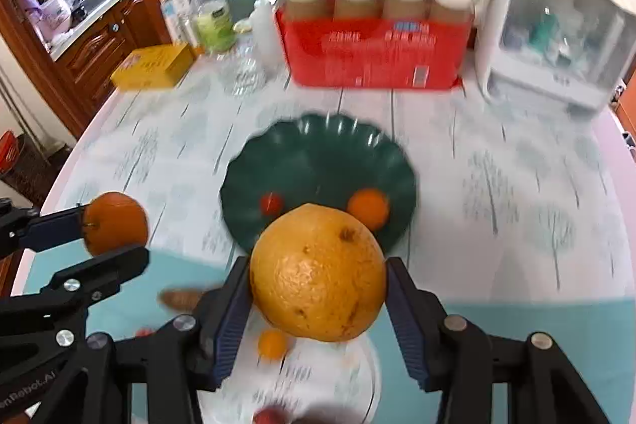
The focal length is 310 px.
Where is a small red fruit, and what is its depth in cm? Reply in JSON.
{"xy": [271, 203], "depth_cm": 36.3}
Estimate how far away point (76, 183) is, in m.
0.45
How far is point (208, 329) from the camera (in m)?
0.08
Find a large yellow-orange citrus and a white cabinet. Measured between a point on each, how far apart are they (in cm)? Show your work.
Large yellow-orange citrus: pixel (318, 272), depth ≈ 9.6 cm
White cabinet: pixel (564, 38), depth ≈ 31.2 cm
Gap across the image ≈ 44.3 cm
Depth gap = 31.2 - 9.6 = 21.6 cm
Total distance = sqrt(gap across the image^2 + depth gap^2) = sqrt(44.3^2 + 21.6^2) = 49.3 cm
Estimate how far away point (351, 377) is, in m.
0.27
